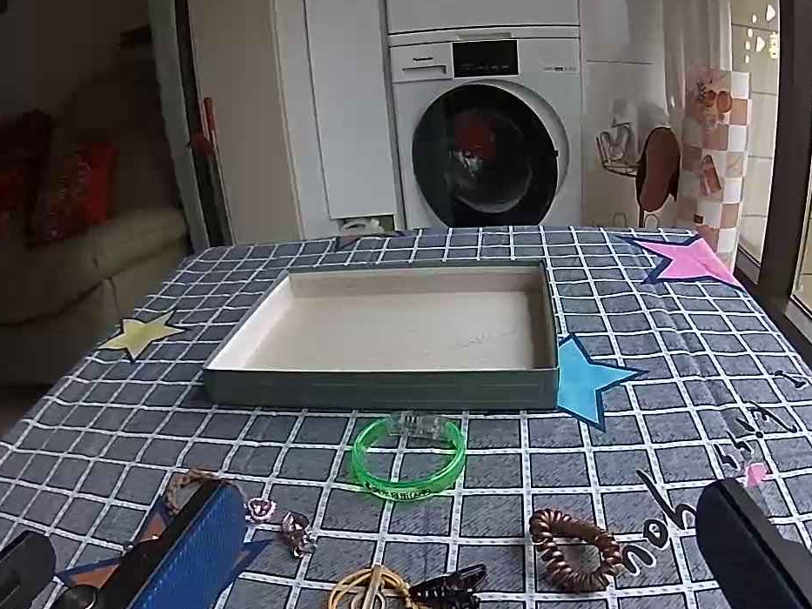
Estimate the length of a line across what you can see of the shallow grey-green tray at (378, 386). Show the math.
True span: about 30.3 cm
Edge pixels: (226, 337), (554, 334)
Span in pixels = sqrt((554 - 226)^2 + (337 - 334)^2) = 328 px
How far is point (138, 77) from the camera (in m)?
1.56
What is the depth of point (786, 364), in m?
0.42
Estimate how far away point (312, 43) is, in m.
1.47
